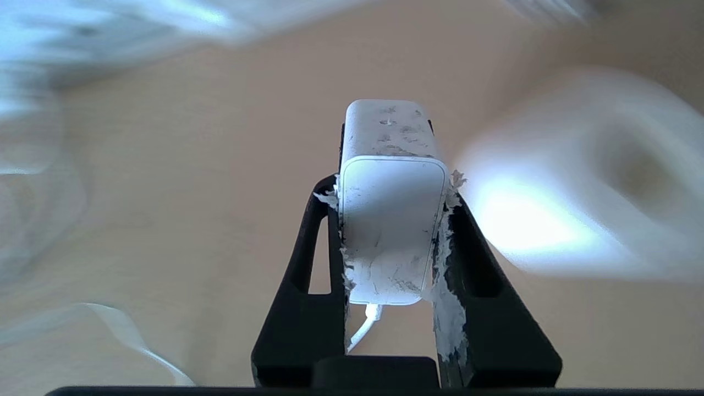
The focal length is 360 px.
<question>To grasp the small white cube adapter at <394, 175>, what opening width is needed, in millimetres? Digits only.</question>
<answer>29</answer>
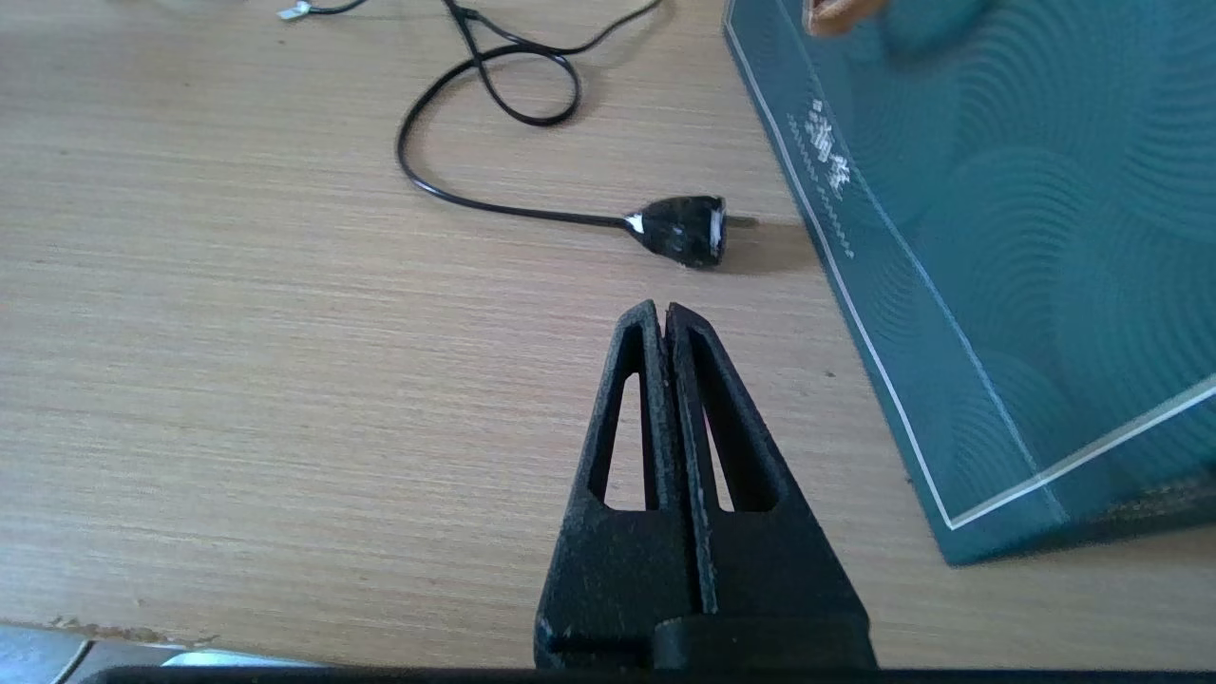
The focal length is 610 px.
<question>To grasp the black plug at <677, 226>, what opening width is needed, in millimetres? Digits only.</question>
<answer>26</answer>
